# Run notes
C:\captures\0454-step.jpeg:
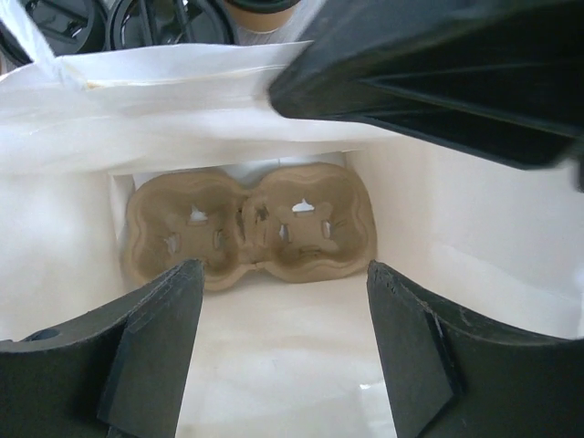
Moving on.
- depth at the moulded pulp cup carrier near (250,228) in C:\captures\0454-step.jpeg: 31.3 centimetres
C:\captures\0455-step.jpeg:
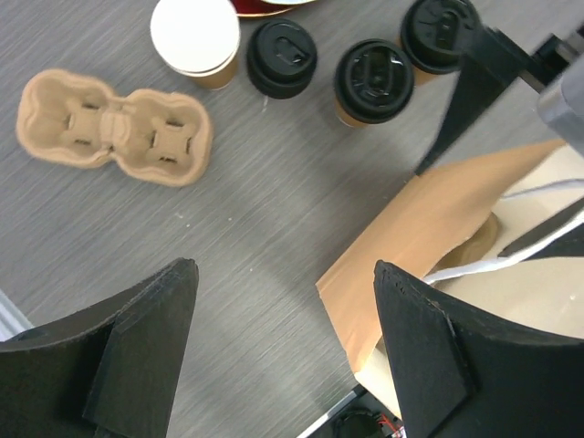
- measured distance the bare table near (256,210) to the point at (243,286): 10.3 centimetres
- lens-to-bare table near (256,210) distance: 47.7 centimetres
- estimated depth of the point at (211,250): 47.6 centimetres
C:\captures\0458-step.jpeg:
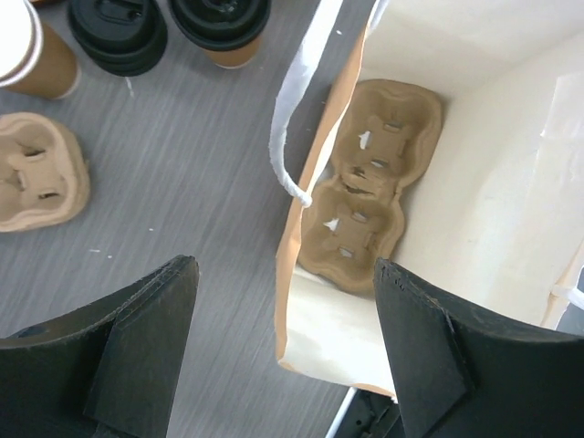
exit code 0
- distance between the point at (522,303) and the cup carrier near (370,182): 19.9 centimetres
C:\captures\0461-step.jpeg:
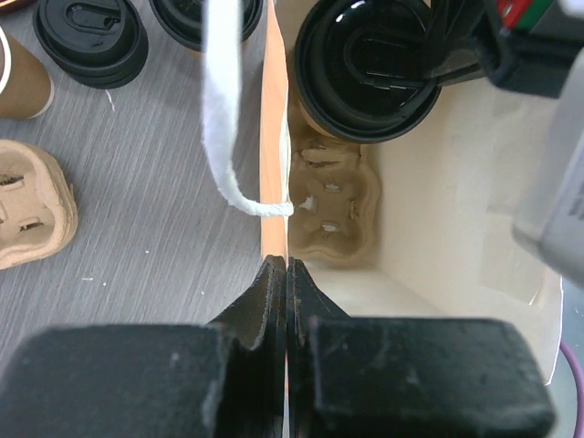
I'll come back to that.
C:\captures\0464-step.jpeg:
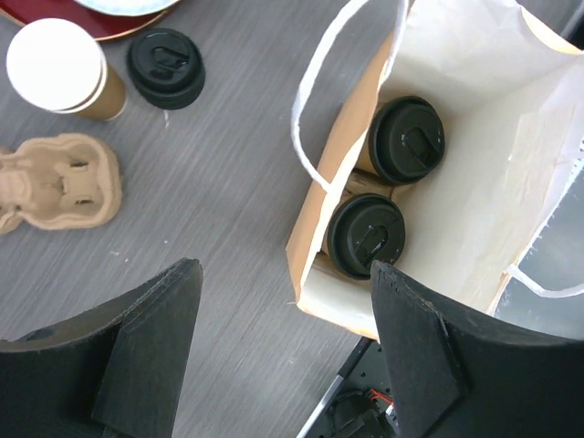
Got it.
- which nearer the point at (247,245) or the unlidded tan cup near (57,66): The unlidded tan cup near (57,66)
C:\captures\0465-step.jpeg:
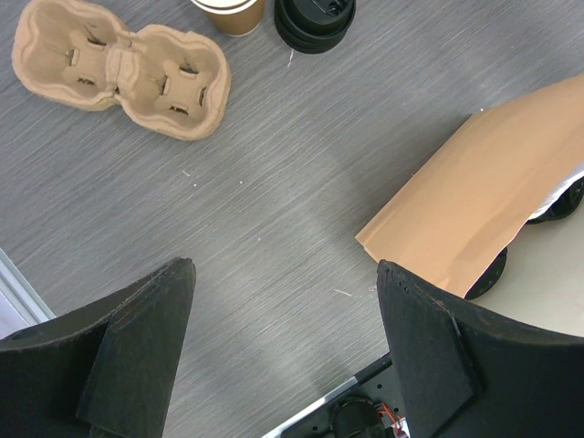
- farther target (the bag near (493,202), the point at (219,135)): The point at (219,135)
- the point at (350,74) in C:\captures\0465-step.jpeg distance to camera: 42.6 centimetres
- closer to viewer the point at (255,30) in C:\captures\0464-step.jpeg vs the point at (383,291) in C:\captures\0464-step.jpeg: The point at (383,291) in C:\captures\0464-step.jpeg
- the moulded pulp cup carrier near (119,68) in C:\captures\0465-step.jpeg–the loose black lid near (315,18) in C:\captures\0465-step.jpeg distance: 20.7 centimetres
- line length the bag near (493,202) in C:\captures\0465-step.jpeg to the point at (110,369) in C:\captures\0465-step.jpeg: 23.3 centimetres
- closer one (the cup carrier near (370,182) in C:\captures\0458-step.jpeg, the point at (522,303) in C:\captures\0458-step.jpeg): The point at (522,303) in C:\captures\0458-step.jpeg
